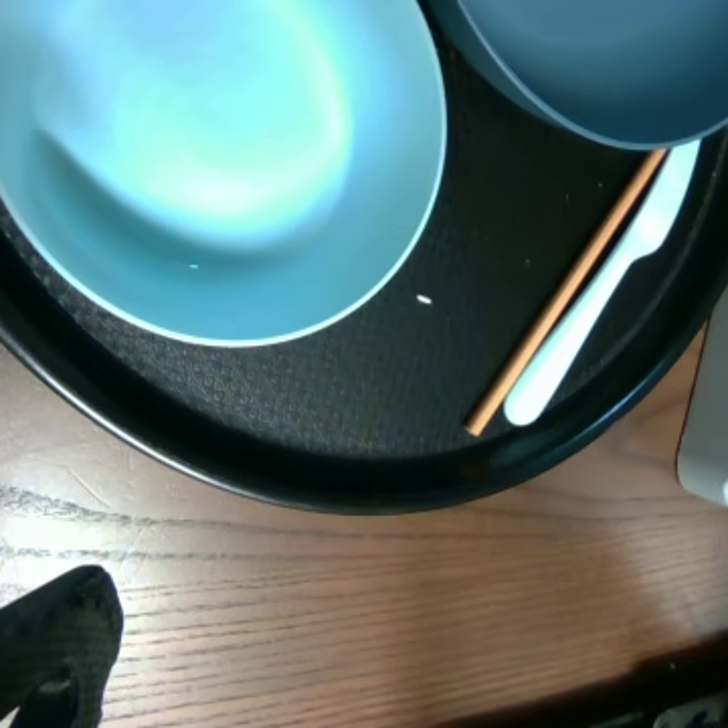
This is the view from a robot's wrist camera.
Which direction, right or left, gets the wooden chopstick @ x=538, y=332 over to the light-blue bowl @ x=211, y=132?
left
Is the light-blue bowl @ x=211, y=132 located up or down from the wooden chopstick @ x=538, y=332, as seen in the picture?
up
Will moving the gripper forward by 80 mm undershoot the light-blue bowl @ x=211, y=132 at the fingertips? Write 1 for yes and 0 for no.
1
